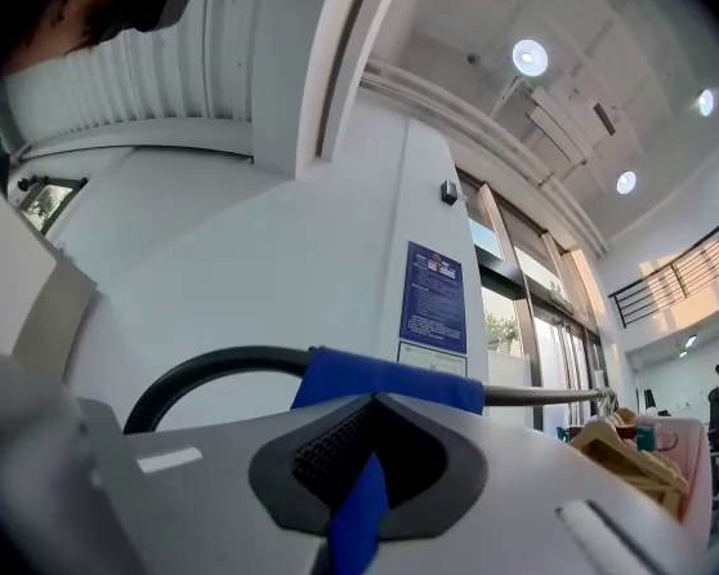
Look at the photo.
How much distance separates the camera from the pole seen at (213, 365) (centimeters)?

12.7cm

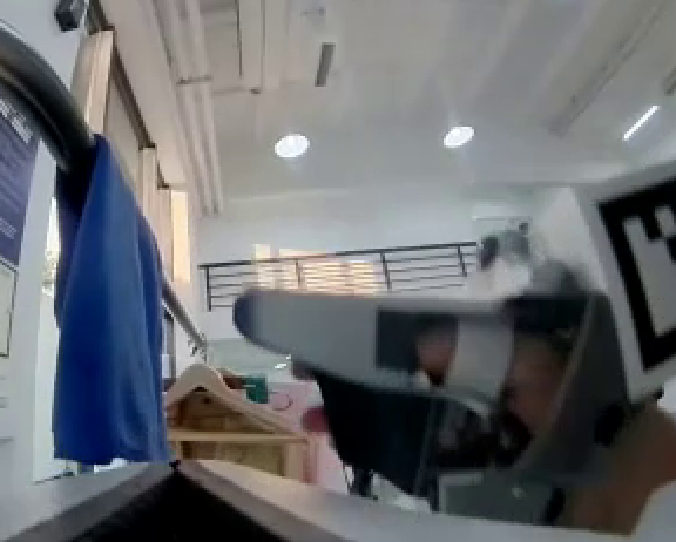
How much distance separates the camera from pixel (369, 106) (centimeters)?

502.7cm

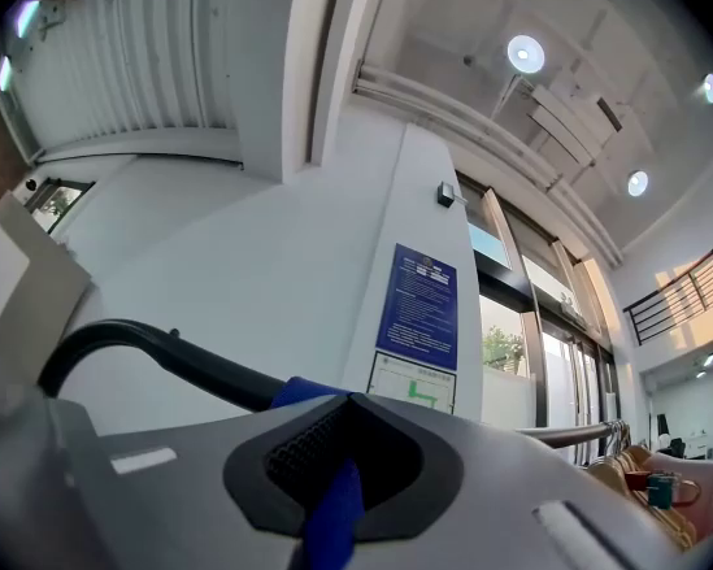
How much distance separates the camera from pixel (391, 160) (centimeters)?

127.7cm

